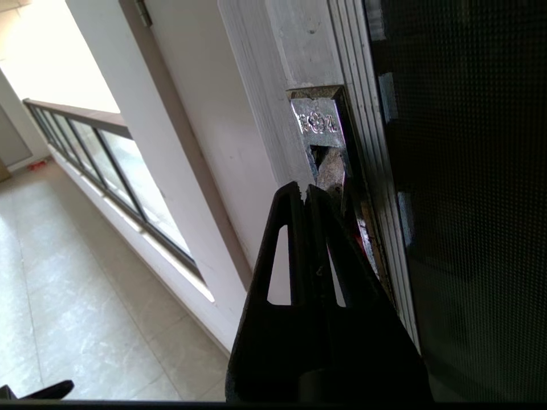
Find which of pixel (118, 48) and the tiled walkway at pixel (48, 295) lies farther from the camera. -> The tiled walkway at pixel (48, 295)
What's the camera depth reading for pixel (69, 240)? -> Around 3.85 m
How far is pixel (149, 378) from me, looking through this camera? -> Around 1.96 m
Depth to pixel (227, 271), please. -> Around 1.06 m
